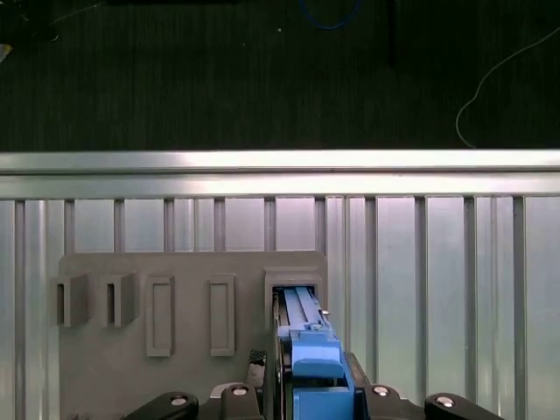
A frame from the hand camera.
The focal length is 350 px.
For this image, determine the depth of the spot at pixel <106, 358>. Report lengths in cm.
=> Roughly 26.4 centimetres from the viewpoint.
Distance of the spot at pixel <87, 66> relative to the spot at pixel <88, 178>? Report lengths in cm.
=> approx 100.9 centimetres
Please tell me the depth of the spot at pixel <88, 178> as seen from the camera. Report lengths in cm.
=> Looks like 27.0 centimetres.
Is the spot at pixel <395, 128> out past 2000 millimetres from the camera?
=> no
